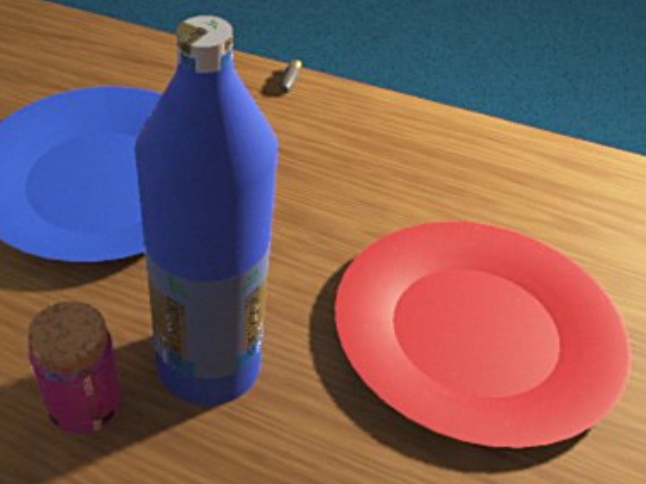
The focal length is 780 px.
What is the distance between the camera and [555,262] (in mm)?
749

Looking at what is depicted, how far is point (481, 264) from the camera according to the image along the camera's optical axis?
2.456 ft

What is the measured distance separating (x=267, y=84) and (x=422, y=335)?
1.264ft

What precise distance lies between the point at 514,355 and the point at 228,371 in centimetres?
24.6

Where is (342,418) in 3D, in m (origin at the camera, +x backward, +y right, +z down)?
(-0.624, 0.015, 0.141)

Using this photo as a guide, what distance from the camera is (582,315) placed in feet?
2.34

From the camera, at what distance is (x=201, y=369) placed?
57.9cm

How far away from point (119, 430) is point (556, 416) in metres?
0.34

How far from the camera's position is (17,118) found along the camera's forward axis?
0.81m

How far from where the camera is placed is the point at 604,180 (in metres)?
0.85

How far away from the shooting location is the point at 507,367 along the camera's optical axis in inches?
26.49

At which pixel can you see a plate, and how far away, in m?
(65, 175), 0.782 m

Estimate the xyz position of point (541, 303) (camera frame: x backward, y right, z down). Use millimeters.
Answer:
(-726, 187, 56)

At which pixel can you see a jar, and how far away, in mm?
(73, 367), 519 mm

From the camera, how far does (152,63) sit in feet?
3.07
